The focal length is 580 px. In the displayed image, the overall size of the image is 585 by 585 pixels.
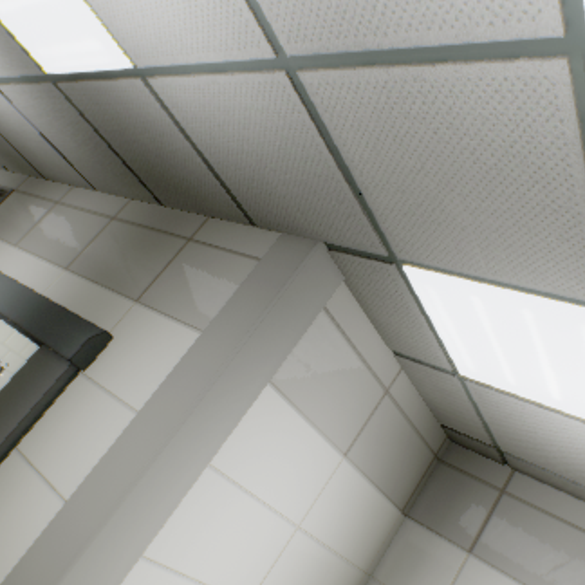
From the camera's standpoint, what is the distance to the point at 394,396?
374cm

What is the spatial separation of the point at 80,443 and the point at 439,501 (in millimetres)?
2601

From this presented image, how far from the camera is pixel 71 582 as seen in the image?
2412mm

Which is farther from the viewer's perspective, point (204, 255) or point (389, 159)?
point (204, 255)

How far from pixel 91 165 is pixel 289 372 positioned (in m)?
2.30

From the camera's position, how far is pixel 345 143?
2148 mm

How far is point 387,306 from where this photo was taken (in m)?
3.07

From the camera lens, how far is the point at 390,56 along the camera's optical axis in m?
1.70

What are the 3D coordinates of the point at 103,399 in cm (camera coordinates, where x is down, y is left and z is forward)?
(57, 95, 305)

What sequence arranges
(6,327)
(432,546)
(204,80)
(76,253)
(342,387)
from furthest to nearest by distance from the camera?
(6,327) → (76,253) → (432,546) → (342,387) → (204,80)

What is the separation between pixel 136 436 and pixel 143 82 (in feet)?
5.31

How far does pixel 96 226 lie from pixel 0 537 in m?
2.32

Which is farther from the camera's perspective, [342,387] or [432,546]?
[432,546]

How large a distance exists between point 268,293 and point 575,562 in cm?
264

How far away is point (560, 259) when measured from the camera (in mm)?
1876

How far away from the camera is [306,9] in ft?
5.75

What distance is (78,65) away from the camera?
309 centimetres

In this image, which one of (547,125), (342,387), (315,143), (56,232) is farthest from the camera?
(56,232)

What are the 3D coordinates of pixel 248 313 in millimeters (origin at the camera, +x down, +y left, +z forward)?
(114, 201, 2871)

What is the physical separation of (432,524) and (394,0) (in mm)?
3614

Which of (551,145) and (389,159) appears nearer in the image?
(551,145)

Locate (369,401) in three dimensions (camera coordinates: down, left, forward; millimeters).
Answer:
(700, -498, 3570)

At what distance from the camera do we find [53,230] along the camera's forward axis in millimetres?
4787
